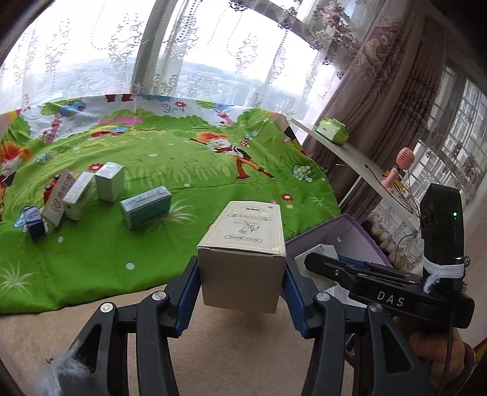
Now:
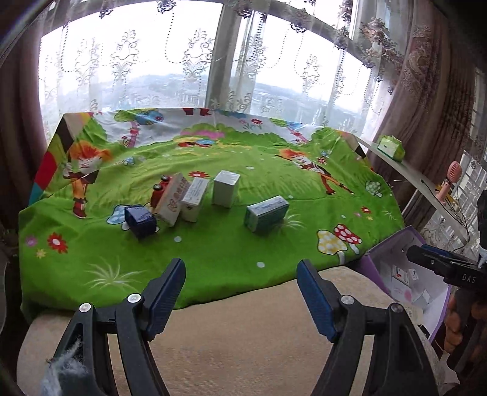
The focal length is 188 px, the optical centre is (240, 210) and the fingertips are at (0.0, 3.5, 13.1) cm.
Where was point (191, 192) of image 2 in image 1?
[73, 190]
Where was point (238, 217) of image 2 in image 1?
[119, 213]
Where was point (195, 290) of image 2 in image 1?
[67, 293]
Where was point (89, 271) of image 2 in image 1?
[0, 274]
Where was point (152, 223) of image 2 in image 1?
[40, 225]
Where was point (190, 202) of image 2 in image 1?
[68, 201]
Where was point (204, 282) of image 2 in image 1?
[75, 285]
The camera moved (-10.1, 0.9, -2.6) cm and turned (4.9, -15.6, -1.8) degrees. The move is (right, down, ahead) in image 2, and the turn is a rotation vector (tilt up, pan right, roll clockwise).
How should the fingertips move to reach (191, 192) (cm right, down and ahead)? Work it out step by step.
In image 1: (73, 190)
Lens distortion: too large to triangulate
Estimated depth: about 26.4 cm
Right of the camera = (x - centre x) * depth / focal length = (191 - 240) * 26.4 / 188 = -6.9 cm
Down from the camera = (y - centre y) * depth / focal length = (192 - 210) * 26.4 / 188 = -2.5 cm
Offset = (right, down, depth) - fingertips = (-6.9, -2.5, 26.4) - (0.0, 3.5, 13.1) = (-6.9, -6.0, 13.3) cm
Between the fingers? no
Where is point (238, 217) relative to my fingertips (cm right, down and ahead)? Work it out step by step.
In image 1: (119, 213)
Lens distortion: too large to triangulate
Estimated depth: about 29.2 cm
Right of the camera = (x - centre x) * depth / focal length = (238 - 240) * 29.2 / 188 = -0.3 cm
Down from the camera = (y - centre y) * depth / focal length = (217 - 210) * 29.2 / 188 = 1.1 cm
Offset = (right, down, depth) - fingertips = (-0.3, 1.1, 29.2) - (0.0, 3.5, 13.1) = (-0.3, -2.4, 16.1) cm
Between the fingers? no
